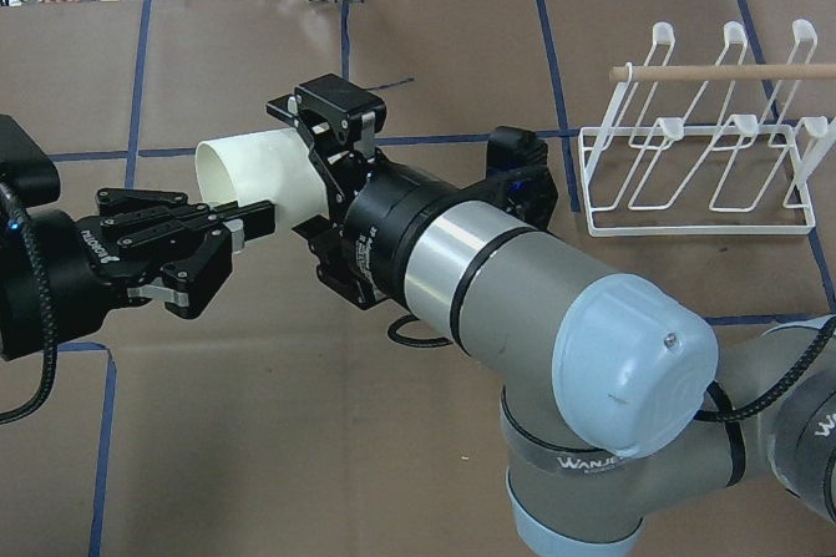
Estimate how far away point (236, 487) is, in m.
0.826
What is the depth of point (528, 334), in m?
0.411
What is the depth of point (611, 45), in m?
1.024
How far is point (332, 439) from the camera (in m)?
0.841
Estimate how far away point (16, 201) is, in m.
0.404
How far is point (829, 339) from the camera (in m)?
0.483
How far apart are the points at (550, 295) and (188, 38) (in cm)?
79.5
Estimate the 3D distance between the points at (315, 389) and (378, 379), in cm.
6.3
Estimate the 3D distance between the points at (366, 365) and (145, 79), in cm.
45.8
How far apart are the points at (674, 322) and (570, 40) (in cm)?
75.1
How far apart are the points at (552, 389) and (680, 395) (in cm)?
5.8
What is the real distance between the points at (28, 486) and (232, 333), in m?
0.247
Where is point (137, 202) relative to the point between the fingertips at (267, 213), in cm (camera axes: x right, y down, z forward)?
-8.0, -0.5, -1.5
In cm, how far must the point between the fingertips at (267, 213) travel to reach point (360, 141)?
8.2
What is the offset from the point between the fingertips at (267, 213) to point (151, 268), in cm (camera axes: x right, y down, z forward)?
-6.0, 4.2, -7.1
